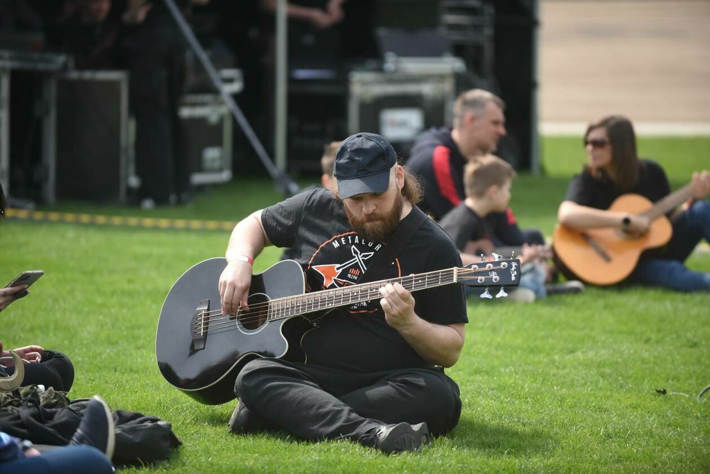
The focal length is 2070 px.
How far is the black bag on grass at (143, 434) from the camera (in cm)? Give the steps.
Endpoints: (115, 442), (181, 442)
Real size ≈ 25.5 cm
Size in the image = 181 - 115 = 66 px
Distance from the camera = focal length * real size / size in the image = 2070 * 25.5 / 66 = 799.8 cm
